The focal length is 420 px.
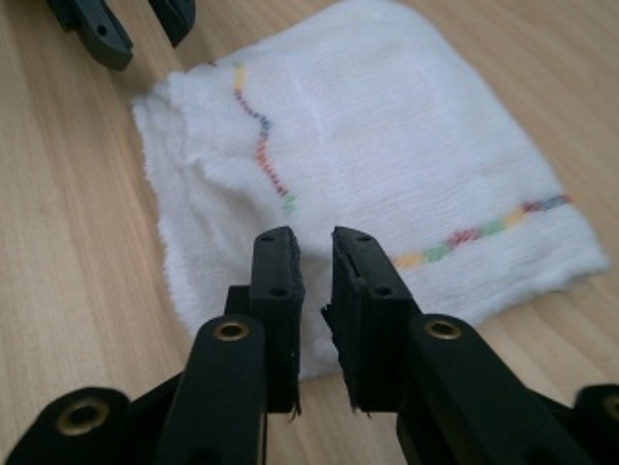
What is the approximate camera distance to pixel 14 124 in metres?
0.17

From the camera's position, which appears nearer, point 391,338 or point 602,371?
point 391,338

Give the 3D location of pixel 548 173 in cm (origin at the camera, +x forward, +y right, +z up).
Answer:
(16.1, 8.8, 2.2)

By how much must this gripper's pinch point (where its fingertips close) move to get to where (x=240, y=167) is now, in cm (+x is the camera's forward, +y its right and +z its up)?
(2.6, -2.3, 2.8)

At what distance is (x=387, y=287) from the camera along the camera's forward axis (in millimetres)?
78

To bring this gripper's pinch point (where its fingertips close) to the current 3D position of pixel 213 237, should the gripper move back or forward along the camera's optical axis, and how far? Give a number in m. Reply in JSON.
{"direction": "forward", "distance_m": 0.022}

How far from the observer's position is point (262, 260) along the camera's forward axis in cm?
8.5

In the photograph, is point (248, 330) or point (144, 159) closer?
point (248, 330)

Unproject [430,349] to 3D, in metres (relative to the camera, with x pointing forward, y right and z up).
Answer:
(0.065, 0.018, -0.018)

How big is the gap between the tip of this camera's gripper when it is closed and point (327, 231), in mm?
27

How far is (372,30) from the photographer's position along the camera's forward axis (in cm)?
17.2

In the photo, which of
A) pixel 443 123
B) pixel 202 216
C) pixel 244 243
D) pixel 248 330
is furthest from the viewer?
pixel 443 123

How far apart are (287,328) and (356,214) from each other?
0.253ft

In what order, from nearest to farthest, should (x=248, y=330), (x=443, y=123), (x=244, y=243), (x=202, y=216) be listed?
(x=248, y=330) < (x=244, y=243) < (x=202, y=216) < (x=443, y=123)

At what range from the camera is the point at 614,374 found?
0.15m

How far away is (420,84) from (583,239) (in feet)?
0.26

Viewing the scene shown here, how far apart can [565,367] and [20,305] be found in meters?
0.19

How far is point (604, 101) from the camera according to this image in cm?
22.8

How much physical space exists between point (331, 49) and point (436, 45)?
0.143ft

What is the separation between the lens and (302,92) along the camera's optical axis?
15.9 cm

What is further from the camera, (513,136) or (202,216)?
(513,136)

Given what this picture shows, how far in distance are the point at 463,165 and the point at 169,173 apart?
10.5cm

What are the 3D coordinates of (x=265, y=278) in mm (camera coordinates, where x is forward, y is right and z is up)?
(79, -8, -9)

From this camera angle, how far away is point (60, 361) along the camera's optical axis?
125 mm

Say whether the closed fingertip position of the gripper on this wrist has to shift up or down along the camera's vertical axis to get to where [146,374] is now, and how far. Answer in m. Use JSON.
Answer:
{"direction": "down", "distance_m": 0.038}

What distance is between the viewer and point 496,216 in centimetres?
15.0

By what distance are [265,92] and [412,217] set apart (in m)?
0.07
